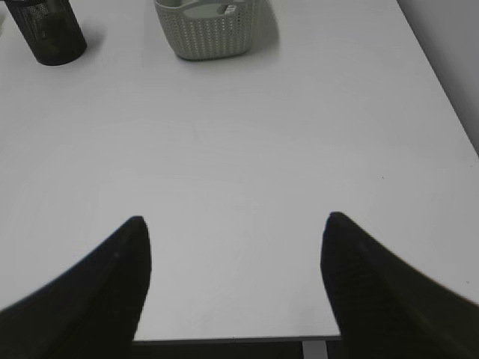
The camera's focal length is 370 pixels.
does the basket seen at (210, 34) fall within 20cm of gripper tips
no

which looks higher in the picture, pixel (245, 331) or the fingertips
the fingertips

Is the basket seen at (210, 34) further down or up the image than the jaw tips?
up

